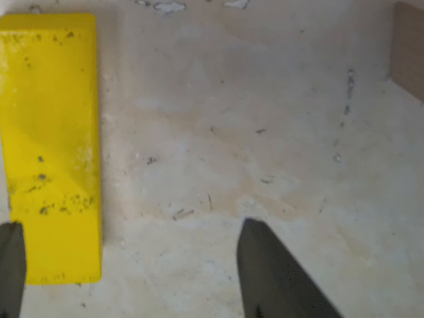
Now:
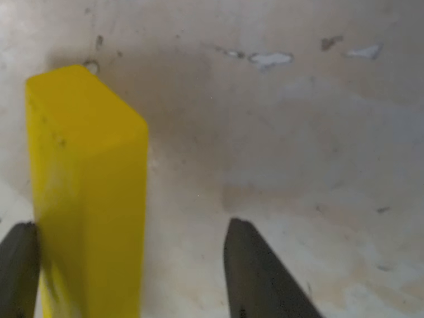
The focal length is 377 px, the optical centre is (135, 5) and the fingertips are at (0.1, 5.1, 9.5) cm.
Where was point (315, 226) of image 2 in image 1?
[210, 145]
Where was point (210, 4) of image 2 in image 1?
out of view
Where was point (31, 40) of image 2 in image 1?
out of view
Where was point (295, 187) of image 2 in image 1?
[193, 112]
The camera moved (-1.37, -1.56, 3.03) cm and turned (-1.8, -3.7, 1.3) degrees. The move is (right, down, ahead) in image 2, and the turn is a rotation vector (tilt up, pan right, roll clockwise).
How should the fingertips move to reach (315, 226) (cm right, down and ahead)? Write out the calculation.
In image 1: (210, 145)
Lens distortion: small
Without the rotation = (210, 145) rotated by (1.8, 3.7, -1.3) degrees = (238, 132)
Disparity in y = 132 - 226 = -94 px
Pixels from centre = 132 - 5 = 127 px
Depth = (focal length * move down - pixels from centre * move ahead) / disparity = (377 * (-1.56) - 127 * 3.03) / (-94) = (-588.12 - 384.81) / (-94) = -972.93 / (-94) = 10.4 cm
Right of the camera ~ 5.0 cm
Down from the camera ~ 5.7 cm
Offset = (right, down, depth) - fingertips = (5.0, 5.7, 10.4) - (0.1, 5.1, 9.5) = (4.9, 0.6, 0.9) cm
Would closing now pinch that exact spot? maybe
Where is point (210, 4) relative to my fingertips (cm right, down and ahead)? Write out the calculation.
In image 1: out of view, so can't triangulate
Depth ~ 8.7 cm
Right of the camera = (x - centre x) * depth / focal length = (210 - 135) * 8.7 / 377 = 1.7 cm
Down from the camera = (y - centre y) * depth / focal length = (4 - 5) * 8.7 / 377 = 0.0 cm
Offset = (right, down, depth) - fingertips = (1.7, 0.0, 8.7) - (0.1, 5.1, 9.5) = (1.6, -5.1, -0.8) cm
Would closing now pinch that exact spot? no
